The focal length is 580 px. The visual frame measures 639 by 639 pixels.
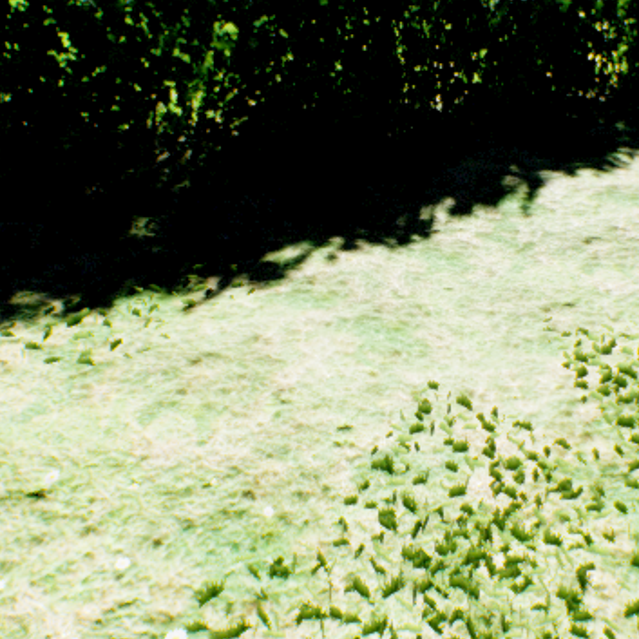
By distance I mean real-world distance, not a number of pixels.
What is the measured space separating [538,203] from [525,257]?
110 centimetres

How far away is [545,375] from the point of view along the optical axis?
157 inches

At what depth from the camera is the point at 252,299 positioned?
4.87m

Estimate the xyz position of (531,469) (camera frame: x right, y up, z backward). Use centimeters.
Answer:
(124, -87, -331)

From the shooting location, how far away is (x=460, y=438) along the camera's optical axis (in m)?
3.48

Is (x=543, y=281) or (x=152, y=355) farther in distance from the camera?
(x=543, y=281)

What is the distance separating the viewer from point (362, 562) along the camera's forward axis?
279cm

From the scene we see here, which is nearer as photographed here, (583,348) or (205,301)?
(583,348)

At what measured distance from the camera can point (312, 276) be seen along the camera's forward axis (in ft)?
16.8

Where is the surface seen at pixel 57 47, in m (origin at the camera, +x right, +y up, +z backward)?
(-2.30, 2.45, -5.41)

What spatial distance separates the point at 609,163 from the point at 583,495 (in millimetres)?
5526

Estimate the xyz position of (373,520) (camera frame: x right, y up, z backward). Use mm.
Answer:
(299, -1008, -3050)

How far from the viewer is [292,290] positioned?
5.01m

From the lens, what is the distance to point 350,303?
4.78 m

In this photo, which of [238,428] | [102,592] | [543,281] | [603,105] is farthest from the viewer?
[603,105]

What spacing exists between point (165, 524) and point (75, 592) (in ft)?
1.45

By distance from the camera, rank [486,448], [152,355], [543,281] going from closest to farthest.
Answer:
[486,448] → [152,355] → [543,281]

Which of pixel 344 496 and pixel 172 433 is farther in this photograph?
pixel 172 433

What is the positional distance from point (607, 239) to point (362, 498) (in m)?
4.08

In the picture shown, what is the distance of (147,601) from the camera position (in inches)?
112

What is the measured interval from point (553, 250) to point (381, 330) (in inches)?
92.3

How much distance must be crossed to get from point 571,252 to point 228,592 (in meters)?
4.40

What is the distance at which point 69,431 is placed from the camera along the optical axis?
3736 mm
